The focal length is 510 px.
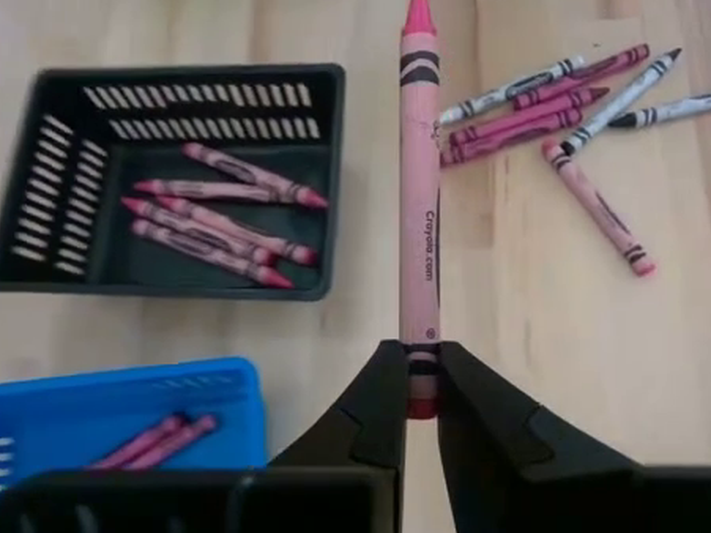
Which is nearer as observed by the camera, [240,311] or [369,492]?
[369,492]

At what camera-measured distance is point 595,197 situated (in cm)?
25.4

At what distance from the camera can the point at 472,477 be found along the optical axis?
3.11 inches

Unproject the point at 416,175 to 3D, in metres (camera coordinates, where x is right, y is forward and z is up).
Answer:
(0.013, 0.104, 0.018)

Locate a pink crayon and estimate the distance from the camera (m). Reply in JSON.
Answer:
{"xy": [418, 207], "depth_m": 0.103}

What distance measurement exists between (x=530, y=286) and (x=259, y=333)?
13.9 cm

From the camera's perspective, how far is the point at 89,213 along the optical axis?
0.282 meters

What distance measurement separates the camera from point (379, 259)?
26.5 cm

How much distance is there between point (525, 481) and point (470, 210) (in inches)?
8.61

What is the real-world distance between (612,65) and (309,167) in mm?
176

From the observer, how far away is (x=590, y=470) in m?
0.056

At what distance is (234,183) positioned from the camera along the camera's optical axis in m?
0.283

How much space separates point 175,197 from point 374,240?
0.112 meters

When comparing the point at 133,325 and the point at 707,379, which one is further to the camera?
the point at 133,325

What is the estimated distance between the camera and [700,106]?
0.862ft

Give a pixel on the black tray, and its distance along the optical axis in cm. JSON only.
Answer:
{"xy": [167, 185], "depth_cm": 28.1}

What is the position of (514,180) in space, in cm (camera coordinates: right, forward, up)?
(8.5, 26.9, 4.6)

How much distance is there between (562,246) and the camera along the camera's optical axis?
256mm
